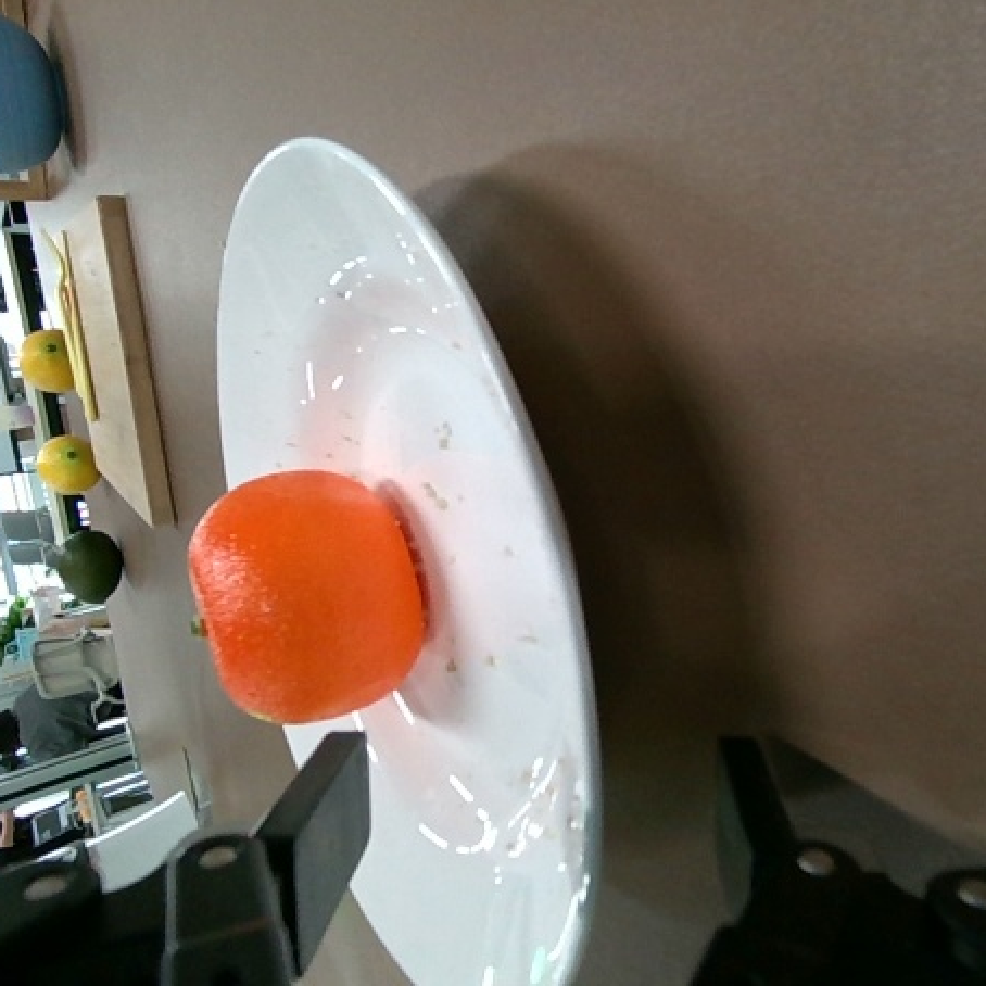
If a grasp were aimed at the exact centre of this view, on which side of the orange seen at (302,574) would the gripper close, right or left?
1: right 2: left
1

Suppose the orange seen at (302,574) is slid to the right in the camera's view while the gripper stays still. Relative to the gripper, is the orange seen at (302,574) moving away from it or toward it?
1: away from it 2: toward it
2

